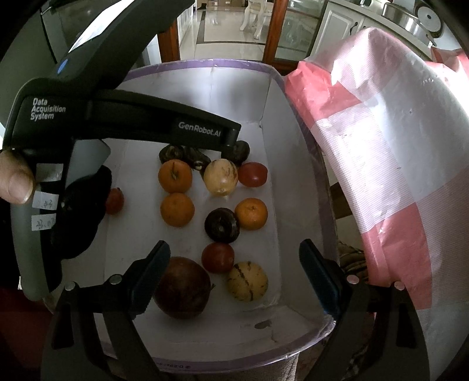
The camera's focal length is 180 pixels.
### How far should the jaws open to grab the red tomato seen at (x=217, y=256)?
about 3.5 cm

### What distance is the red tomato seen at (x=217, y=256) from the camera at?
about 18.2 cm

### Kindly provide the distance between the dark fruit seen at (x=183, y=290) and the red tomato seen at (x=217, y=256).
about 5.4 cm

